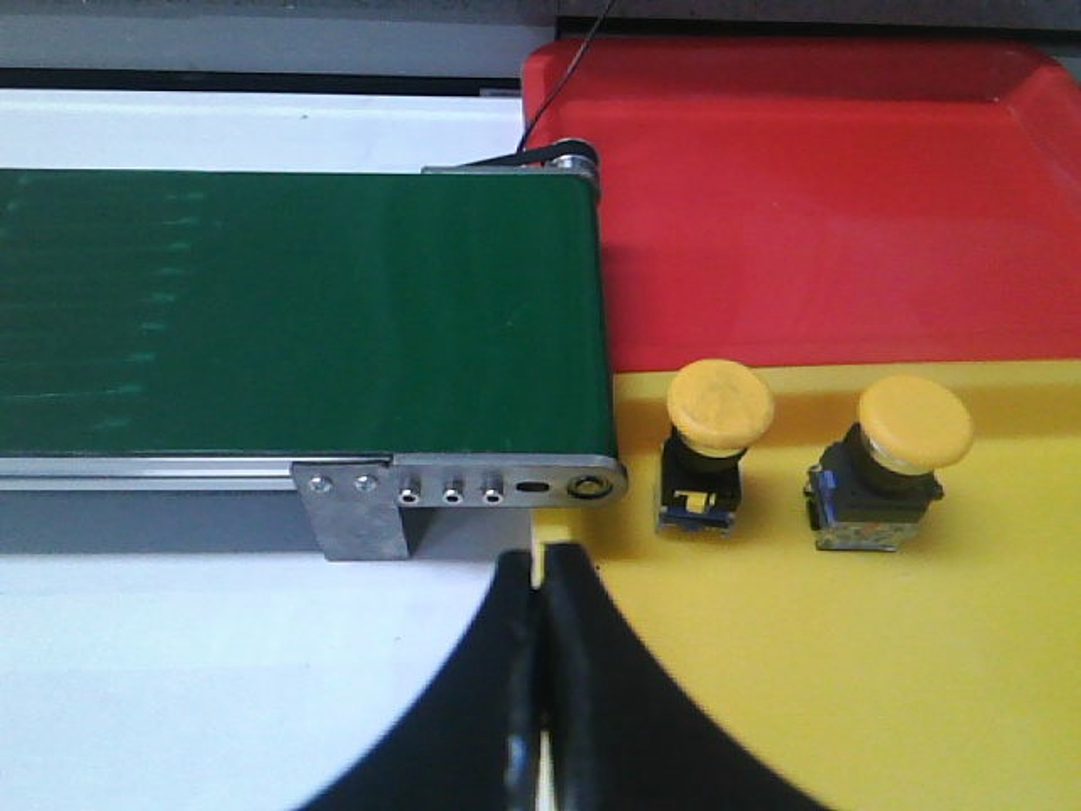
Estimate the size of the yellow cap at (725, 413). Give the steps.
Real span: about 3.5 cm
Edge pixels: (689, 365), (748, 443)
Span in pixels = sqrt((748 - 689)^2 + (443 - 365)^2) = 98 px
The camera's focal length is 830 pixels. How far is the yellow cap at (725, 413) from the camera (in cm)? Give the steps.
Depth = focal length * real span / span in pixels = 830 * 3.5 / 98 = 29.6 cm
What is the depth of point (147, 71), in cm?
52.1
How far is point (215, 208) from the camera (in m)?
0.35
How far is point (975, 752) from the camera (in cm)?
28.9
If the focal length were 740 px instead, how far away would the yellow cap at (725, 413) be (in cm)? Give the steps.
Depth = focal length * real span / span in pixels = 740 * 3.5 / 98 = 26.4 cm
